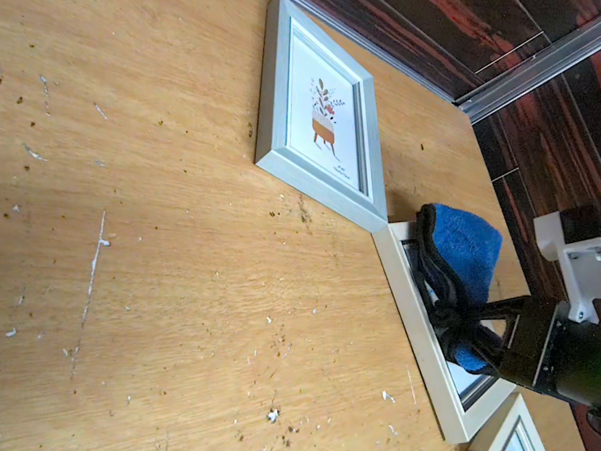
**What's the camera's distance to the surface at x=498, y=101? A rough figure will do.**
30 inches

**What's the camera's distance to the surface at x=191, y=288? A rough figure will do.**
10 inches

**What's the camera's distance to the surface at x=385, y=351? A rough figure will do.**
15 inches

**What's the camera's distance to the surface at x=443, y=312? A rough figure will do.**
16 inches

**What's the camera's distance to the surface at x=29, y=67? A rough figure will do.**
9 inches

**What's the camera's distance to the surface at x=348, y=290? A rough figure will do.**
14 inches

